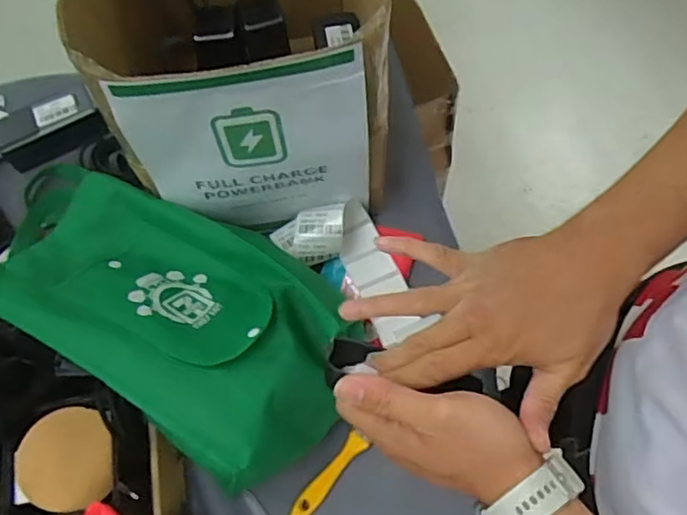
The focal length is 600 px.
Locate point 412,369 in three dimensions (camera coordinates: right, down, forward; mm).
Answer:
(45, 73, 390)

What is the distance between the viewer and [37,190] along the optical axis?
0.739 metres

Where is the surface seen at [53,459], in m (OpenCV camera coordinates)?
(-0.250, 0.174, 0.515)

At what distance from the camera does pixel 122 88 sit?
0.479 meters

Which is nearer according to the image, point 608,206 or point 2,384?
point 608,206

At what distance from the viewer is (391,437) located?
0.370 m

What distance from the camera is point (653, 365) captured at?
1.165 ft

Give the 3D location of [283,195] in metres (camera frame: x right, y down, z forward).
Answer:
(-0.063, -0.065, 0.628)

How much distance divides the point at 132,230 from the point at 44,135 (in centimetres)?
23.9

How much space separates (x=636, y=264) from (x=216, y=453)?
0.344 m

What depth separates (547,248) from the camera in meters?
0.389

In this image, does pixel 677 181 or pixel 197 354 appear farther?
pixel 197 354

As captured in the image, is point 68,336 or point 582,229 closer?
point 582,229

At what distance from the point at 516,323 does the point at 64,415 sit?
0.398 m

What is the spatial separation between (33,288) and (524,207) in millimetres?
1078

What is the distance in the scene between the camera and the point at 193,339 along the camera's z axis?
20.90 inches

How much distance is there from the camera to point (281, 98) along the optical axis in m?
0.506

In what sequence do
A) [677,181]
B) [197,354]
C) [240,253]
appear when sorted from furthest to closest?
[240,253]
[197,354]
[677,181]

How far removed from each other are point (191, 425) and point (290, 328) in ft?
0.405

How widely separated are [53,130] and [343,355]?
532 mm

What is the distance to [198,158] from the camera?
1.845ft

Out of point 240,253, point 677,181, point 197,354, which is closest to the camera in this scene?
point 677,181

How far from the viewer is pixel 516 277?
388 millimetres
